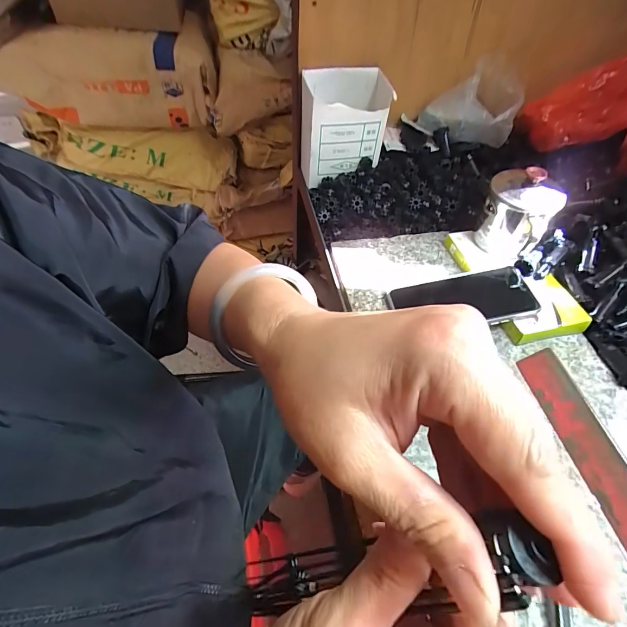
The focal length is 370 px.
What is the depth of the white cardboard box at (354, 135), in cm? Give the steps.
Endpoints: (312, 69), (312, 188)
Real size ≈ 18.5 cm
Size in pixels = 188 - 69 = 119 px
Depth = focal length * real size / size in pixels = 370 * 18.5 / 119 = 57.5 cm
